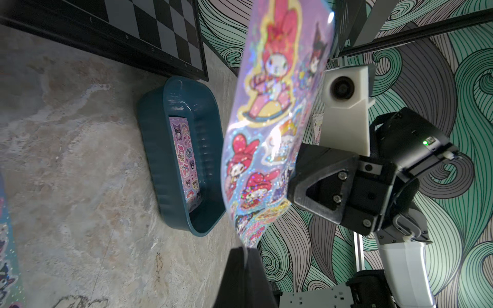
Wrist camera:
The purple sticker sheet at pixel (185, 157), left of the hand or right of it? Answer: left
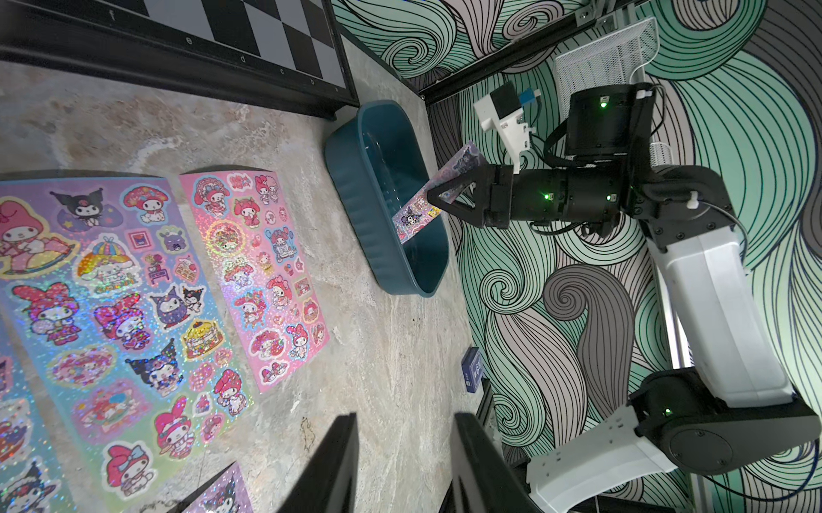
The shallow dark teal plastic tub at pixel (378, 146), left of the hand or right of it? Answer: left
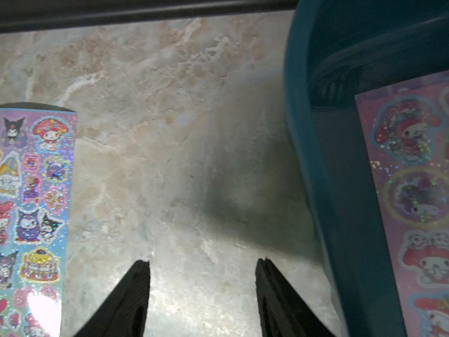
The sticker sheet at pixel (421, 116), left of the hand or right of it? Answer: right
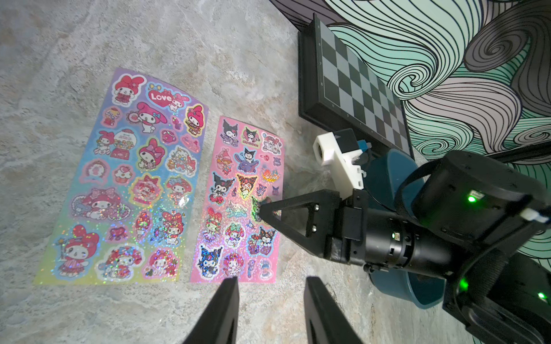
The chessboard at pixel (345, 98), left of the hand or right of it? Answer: right
